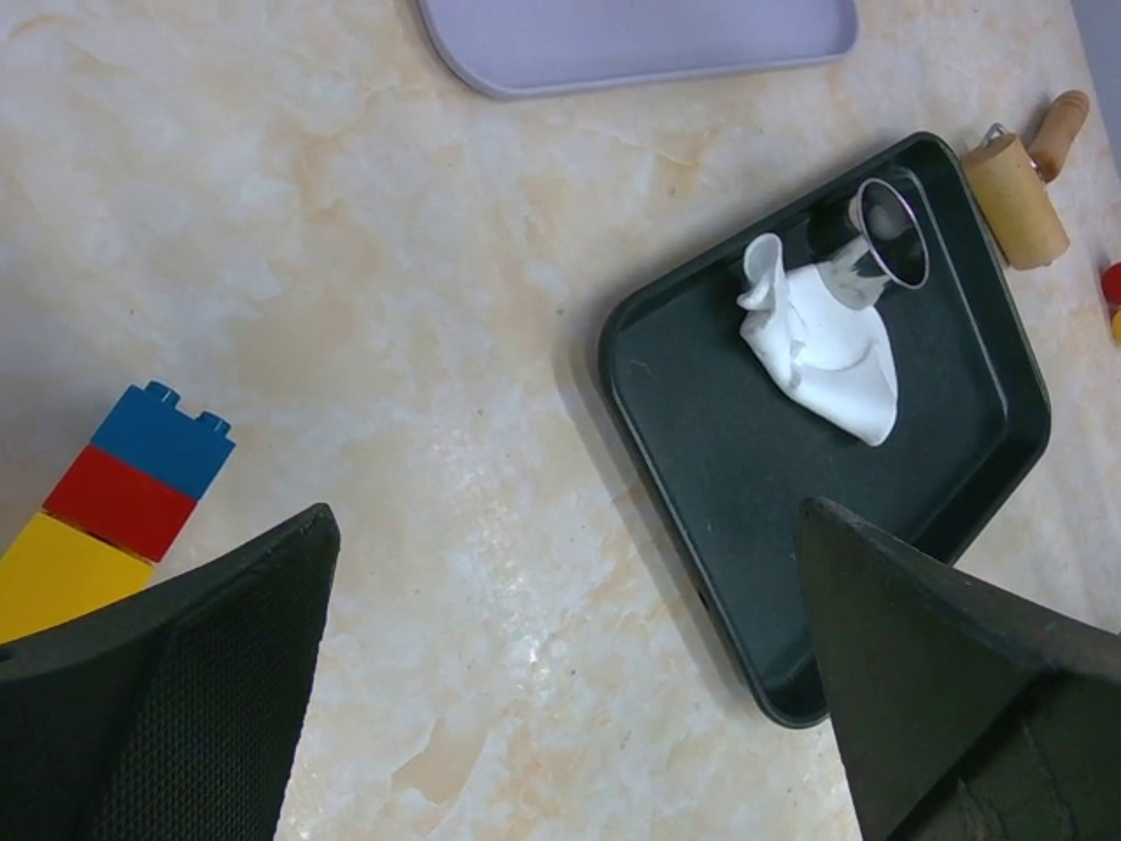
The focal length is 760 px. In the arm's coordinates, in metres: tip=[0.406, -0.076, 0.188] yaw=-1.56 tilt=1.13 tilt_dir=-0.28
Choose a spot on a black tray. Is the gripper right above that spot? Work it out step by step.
Black tray: pixel (741, 454)
Where the gripper would land: (349, 537)
Error right in the picture ≈ 0.208 m
Error up in the picture ≈ 0.047 m
Picture right, in the arm's axes = (cos(yaw), sin(yaw)) = (cos(-1.56), sin(-1.56)) = (0.011, -1.000)
Picture up, in the arm's axes = (-sin(yaw), cos(yaw)) = (1.000, 0.011)
Move = error right * picture right + error up * picture up = 0.208 * (0.011, -1.000) + 0.047 * (1.000, 0.011) = (0.049, -0.207) m
New position = tip + move = (0.406, -0.076) + (0.049, -0.207) = (0.455, -0.283) m
Length of the move = sqrt(0.049^2 + (-0.207)^2) = 0.213 m
Lined up (within 0.02 m)? 0.213 >= 0.02, so no
